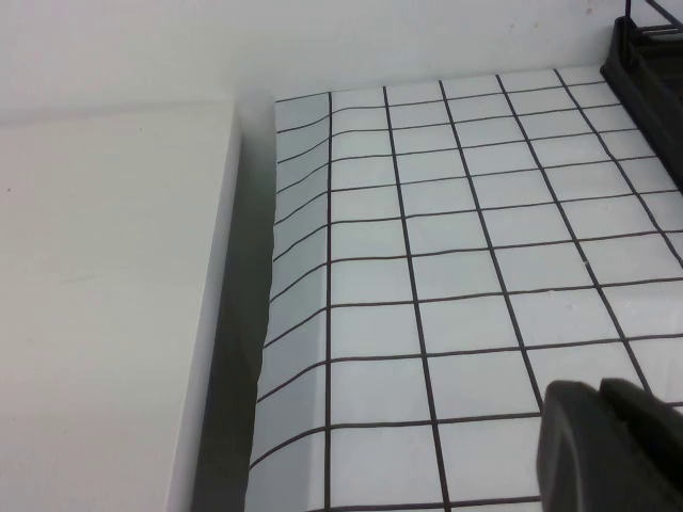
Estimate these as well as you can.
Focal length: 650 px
So how far away from us is the white grid-printed table at pixel (458, 267) in this picture in cm? No need to be exact.
Approximately 34 centimeters.

So how far away from us is the point at (148, 105) in this picture in cm? No need to be exact.
Approximately 52 centimeters.

So how far away from us is the point at (247, 90) in this picture in cm? No need to be exact.
Approximately 51 centimeters.

So how far away from us is the point at (511, 363) in this picture in cm? No need to be exact.
Approximately 29 centimeters.

So how far away from us is the point at (323, 86) in this picture in cm? No need to be exact.
Approximately 51 centimeters.

So how far away from us is the point at (203, 83) in this picture in cm? No need to be exact.
Approximately 51 centimeters.

What's the depth to the point at (311, 155) in cm? No need to be exact.
Approximately 45 centimeters.

